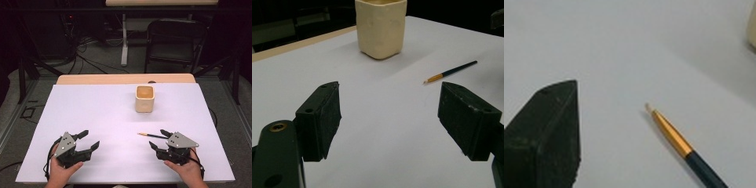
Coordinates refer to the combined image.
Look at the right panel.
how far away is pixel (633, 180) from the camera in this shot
~19.6 centimetres
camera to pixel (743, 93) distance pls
~25.1 centimetres
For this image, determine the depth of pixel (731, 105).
~24.1 centimetres
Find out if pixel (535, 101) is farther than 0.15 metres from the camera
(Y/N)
N
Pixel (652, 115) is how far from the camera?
~22.3 centimetres
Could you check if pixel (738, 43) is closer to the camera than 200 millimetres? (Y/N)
N
